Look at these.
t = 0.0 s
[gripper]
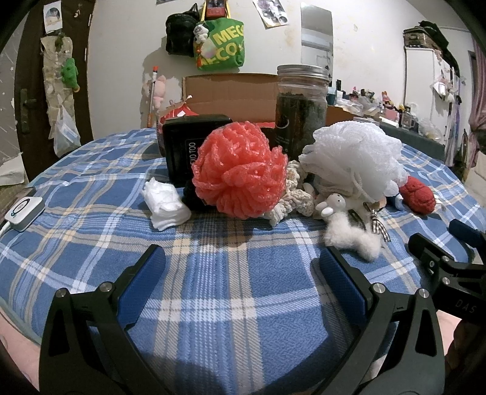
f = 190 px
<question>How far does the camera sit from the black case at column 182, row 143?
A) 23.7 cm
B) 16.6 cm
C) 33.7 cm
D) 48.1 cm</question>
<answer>B</answer>
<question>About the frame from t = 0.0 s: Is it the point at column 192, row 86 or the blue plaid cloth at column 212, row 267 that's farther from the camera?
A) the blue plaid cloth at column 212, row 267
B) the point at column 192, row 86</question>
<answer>B</answer>
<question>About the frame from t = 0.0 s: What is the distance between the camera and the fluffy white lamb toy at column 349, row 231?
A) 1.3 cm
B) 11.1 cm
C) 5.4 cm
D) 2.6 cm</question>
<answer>B</answer>
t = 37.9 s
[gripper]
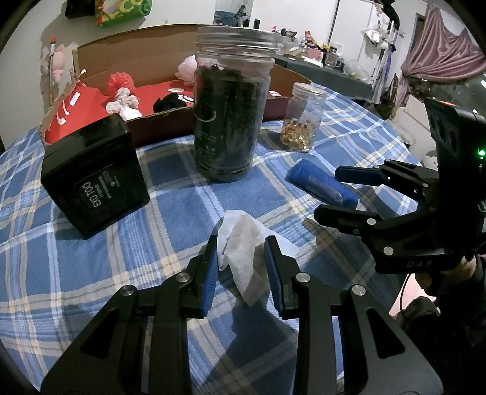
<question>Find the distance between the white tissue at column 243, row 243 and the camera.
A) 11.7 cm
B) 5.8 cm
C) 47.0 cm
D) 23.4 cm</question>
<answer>A</answer>
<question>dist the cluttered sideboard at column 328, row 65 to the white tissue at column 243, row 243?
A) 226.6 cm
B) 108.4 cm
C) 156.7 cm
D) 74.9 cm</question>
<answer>C</answer>
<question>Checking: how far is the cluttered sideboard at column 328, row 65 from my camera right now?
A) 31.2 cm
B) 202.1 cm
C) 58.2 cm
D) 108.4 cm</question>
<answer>D</answer>
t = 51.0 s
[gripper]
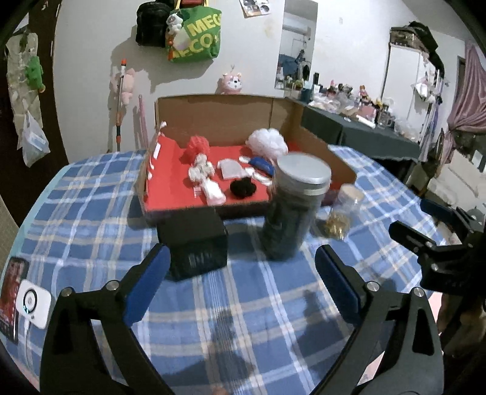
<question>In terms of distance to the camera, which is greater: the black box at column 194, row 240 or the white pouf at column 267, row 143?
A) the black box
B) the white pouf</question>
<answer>B</answer>
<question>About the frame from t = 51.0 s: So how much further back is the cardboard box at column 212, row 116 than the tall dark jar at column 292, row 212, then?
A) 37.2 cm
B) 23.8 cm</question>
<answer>B</answer>
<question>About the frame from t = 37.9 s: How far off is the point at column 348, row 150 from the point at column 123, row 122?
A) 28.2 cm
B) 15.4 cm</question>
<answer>A</answer>
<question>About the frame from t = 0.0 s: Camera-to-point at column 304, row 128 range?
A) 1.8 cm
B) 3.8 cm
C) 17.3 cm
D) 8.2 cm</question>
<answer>C</answer>
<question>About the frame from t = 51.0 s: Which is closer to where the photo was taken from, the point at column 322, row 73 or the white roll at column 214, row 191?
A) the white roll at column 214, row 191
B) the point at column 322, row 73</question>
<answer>A</answer>
